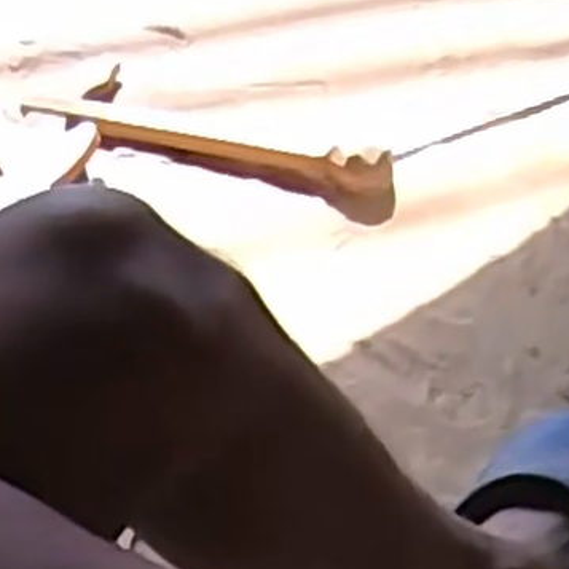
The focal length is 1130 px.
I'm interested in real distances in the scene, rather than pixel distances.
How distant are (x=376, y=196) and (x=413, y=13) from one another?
0.29 meters

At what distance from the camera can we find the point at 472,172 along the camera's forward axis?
1.09 m

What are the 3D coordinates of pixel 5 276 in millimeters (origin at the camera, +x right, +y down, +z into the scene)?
(-94, -3, 383)

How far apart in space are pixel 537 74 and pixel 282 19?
28.5 centimetres

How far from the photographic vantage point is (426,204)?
1050 mm

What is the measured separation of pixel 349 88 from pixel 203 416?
79.4 centimetres

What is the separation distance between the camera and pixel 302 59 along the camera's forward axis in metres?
1.19

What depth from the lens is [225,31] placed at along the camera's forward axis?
1.20 m

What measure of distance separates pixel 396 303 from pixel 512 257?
0.367 ft

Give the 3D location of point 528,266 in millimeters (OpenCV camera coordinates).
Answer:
(214, -16, 980)

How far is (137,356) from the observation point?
0.38m

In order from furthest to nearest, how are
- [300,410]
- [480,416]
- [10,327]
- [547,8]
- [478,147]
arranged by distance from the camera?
[547,8] > [478,147] > [480,416] > [300,410] > [10,327]

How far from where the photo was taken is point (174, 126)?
1.10 m

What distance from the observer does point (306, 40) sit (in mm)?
1198

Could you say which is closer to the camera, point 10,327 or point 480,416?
point 10,327

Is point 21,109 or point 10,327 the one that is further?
point 21,109

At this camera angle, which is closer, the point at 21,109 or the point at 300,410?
the point at 300,410

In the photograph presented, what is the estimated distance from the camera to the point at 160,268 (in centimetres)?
38.5

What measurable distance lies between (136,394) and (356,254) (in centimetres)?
65.2

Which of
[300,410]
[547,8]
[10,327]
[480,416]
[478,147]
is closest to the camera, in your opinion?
[10,327]

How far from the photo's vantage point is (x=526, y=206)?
1011 millimetres

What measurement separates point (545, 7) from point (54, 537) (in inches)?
40.69

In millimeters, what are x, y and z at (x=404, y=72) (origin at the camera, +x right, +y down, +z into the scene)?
(126, -223, 1175)
